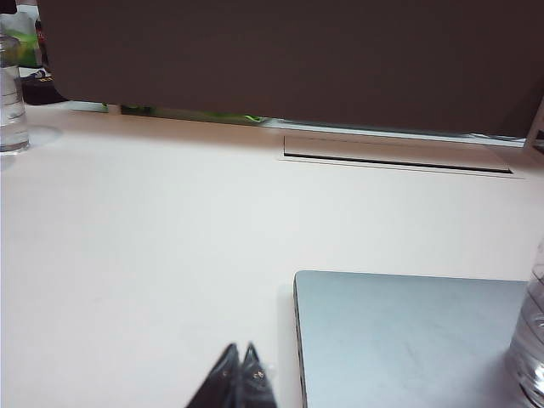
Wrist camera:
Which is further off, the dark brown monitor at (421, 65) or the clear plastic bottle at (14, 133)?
dark brown monitor
